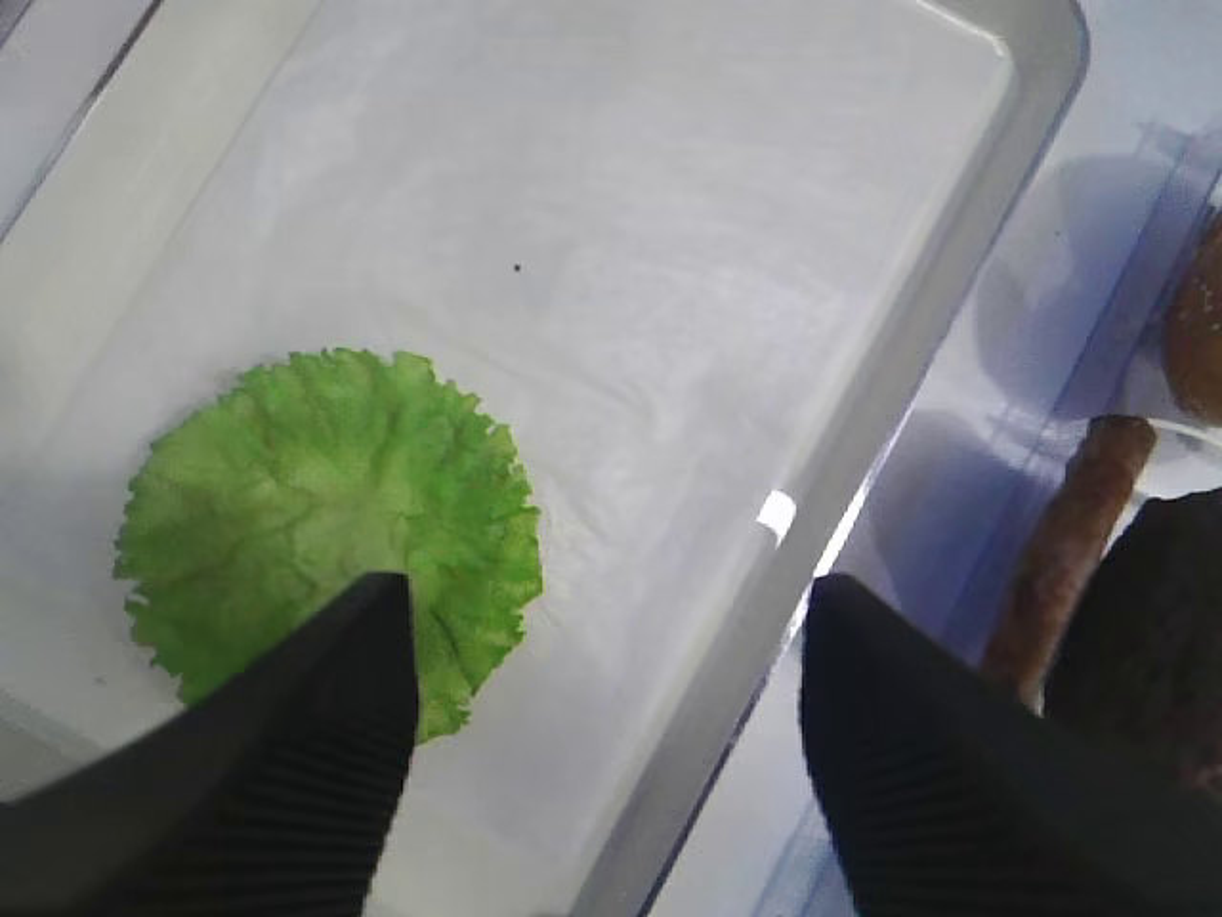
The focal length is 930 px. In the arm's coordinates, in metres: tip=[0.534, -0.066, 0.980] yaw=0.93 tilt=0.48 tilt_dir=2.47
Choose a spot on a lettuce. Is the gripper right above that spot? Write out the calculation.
Lettuce: pixel (340, 467)
Where the gripper would land: (599, 568)
Offset right in the picture ≈ -0.075 m
Offset up in the picture ≈ 0.029 m
Picture right, in the arm's axes = (cos(yaw), sin(yaw)) = (cos(0.93), sin(0.93)) = (0.598, 0.802)
Picture up, in the arm's axes = (-sin(yaw), cos(yaw)) = (-0.802, 0.598)
Move = offset right × picture right + offset up × picture up = -0.075 × (0.598, 0.802) + 0.029 × (-0.802, 0.598) = (-0.068, -0.043) m
Goal = tip + move = (0.534, -0.066) + (-0.068, -0.043) = (0.466, -0.109) m
Length of the move = √((-0.068)² + (-0.043)²) = 0.080 m
Lined up (within 0.02 m)? 0.080 ≥ 0.02, so no
